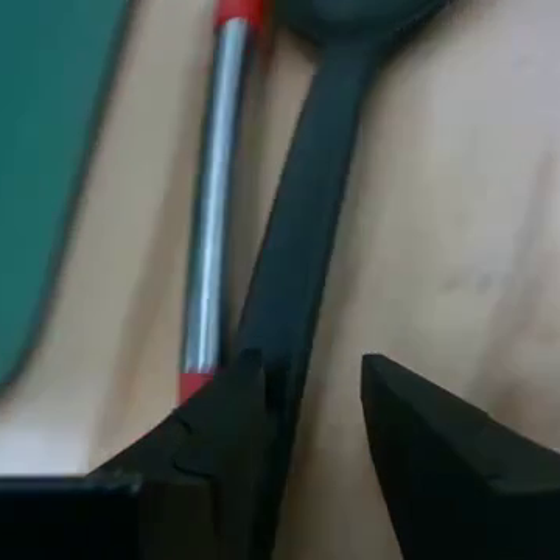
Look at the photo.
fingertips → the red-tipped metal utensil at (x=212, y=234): 5 centimeters.
